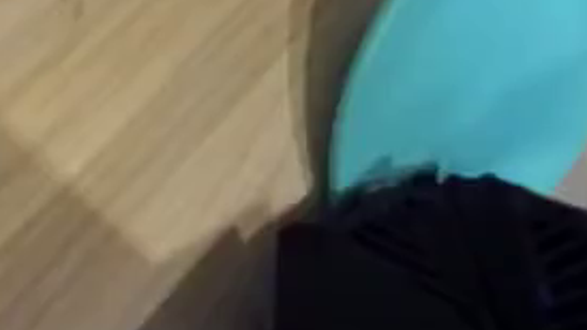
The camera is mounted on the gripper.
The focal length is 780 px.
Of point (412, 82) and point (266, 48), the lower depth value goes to point (266, 48).
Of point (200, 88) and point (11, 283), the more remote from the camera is point (200, 88).
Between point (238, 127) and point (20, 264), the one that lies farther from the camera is point (238, 127).
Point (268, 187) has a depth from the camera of 0.17 m.
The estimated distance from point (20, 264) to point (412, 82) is 0.10 m.
